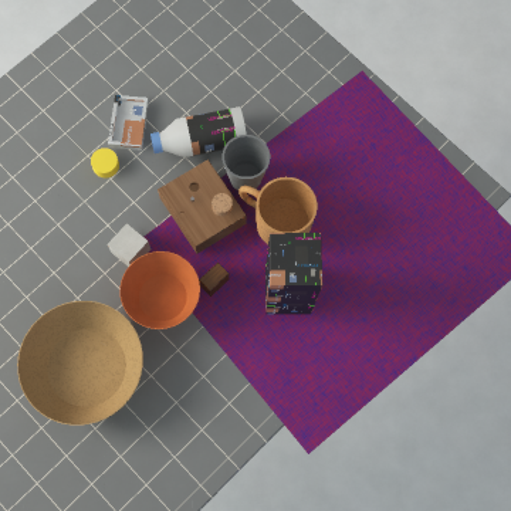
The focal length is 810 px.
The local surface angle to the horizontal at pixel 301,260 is 0°.
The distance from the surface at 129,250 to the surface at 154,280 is 5.7 cm.
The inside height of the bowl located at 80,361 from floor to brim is 4.9 cm.
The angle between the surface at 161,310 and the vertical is 90°.
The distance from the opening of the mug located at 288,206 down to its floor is 7.2 cm.
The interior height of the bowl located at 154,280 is 4.5 cm.
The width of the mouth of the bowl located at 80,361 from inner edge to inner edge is 16.3 cm.
